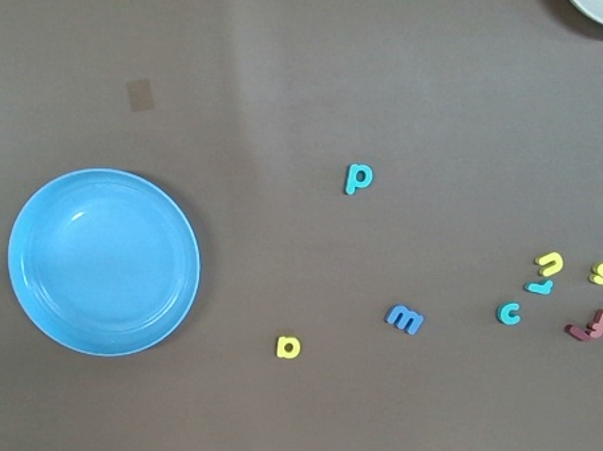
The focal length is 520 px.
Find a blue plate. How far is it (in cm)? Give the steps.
Position in the image: (102, 260)
Edge pixels: (8, 262), (199, 262)
Apparent size = 199 − 8 = 191 px
True size ≈ 19.7 cm
Distance = focal length × true size / apparent size = 520 × 19.7 / 191 = 53.6 cm
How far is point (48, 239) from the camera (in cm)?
54.2
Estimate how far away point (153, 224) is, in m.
0.54
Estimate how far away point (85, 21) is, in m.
0.50
